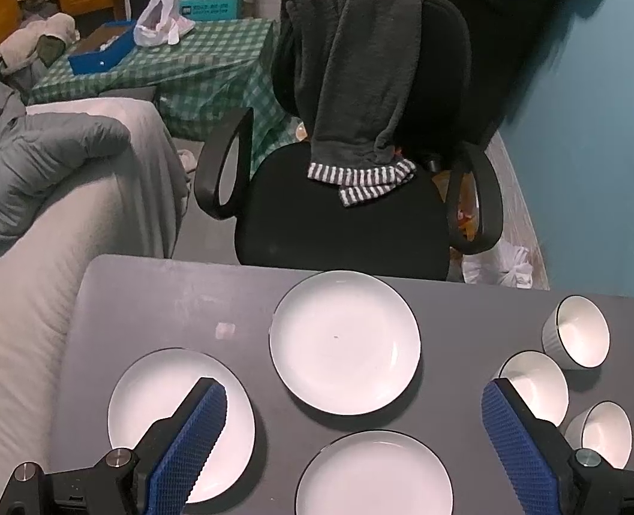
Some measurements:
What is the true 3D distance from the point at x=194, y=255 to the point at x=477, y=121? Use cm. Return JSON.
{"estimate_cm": 108.5}

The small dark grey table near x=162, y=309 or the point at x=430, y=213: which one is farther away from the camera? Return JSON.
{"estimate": "point at x=430, y=213"}

